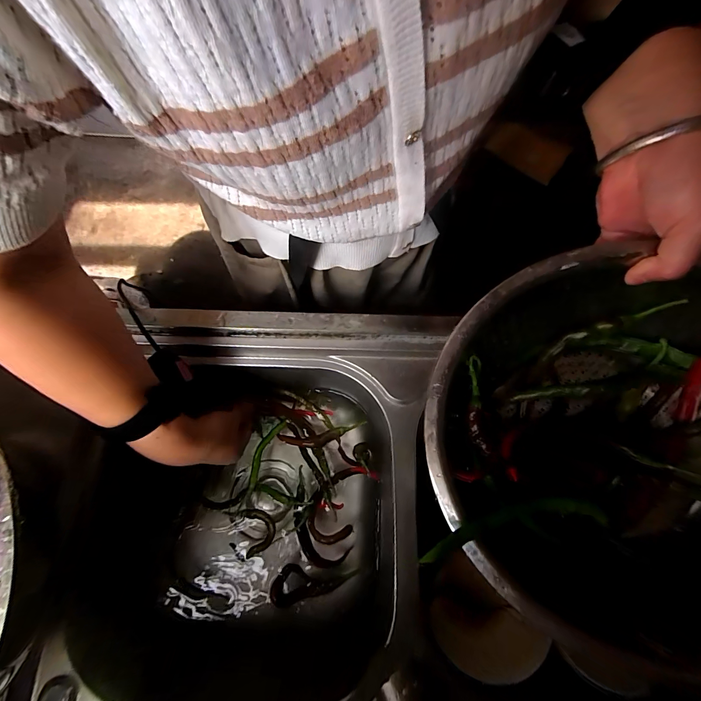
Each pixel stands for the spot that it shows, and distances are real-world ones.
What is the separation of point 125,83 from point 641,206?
30.0 cm

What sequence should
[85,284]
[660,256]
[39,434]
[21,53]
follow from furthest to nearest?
[39,434], [85,284], [660,256], [21,53]

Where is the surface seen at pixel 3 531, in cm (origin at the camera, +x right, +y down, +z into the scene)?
(-23.7, 12.3, 22.8)

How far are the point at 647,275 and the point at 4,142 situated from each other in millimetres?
363

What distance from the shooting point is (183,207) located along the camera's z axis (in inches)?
55.02

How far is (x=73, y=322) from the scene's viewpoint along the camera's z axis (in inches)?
10.01

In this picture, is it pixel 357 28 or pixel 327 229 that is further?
pixel 327 229

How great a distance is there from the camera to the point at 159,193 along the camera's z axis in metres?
1.398

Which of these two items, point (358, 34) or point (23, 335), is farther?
point (23, 335)

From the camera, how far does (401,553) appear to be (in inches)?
13.82

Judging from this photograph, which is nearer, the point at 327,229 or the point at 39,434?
the point at 327,229

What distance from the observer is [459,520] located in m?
0.224

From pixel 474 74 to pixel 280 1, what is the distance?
113 millimetres

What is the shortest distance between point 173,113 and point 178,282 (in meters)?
1.267

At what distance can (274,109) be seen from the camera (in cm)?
16.5

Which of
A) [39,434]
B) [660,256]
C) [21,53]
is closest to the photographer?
[21,53]

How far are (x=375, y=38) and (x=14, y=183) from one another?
7.67 inches

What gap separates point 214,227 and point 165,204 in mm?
1162

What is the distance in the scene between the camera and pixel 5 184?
0.167 meters

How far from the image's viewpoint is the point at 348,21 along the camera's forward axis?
0.510 ft

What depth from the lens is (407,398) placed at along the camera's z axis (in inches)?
15.61

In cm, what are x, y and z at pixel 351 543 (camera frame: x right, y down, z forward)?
(0.2, 26.7, 46.3)

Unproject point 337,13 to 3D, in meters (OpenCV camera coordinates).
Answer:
(-0.006, -0.152, 0.151)
